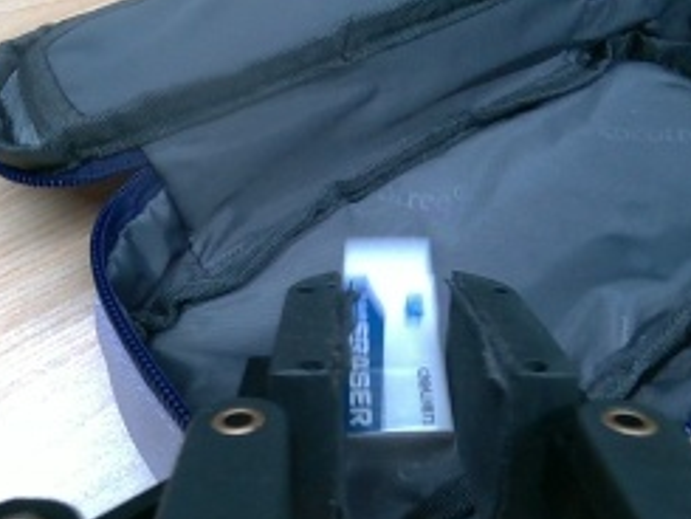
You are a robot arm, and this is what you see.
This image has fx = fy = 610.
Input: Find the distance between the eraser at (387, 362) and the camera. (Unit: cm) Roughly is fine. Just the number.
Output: 10
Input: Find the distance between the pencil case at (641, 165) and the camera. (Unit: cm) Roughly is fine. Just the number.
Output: 20
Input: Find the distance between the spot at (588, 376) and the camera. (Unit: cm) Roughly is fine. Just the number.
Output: 15
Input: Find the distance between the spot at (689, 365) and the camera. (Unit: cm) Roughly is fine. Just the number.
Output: 15
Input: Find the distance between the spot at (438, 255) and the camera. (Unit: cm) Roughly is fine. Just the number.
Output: 18
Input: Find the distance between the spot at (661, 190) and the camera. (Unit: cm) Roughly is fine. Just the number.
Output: 19
